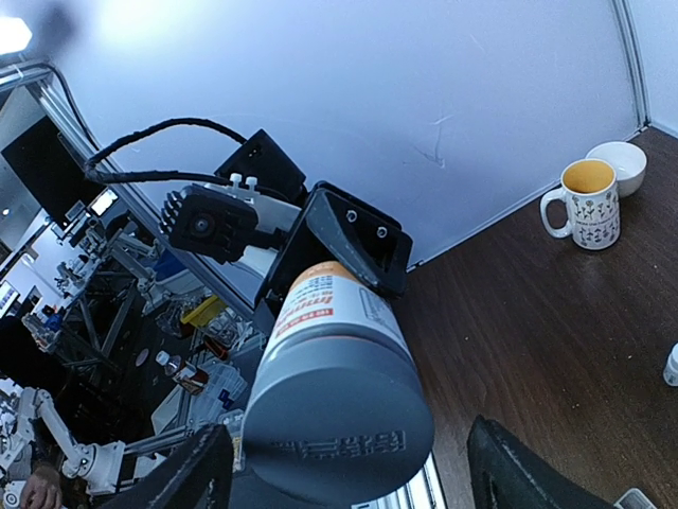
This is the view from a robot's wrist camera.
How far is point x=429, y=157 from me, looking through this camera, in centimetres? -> It's roughly 62.7 centimetres from the lens.
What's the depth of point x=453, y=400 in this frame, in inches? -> It's 17.9 inches away.
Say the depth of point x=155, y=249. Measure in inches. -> The camera is 45.2 inches from point x=155, y=249.
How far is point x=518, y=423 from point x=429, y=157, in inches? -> Approximately 18.2 inches.
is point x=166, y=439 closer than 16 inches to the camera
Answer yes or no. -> no
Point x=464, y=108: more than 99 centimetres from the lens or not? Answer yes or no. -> no
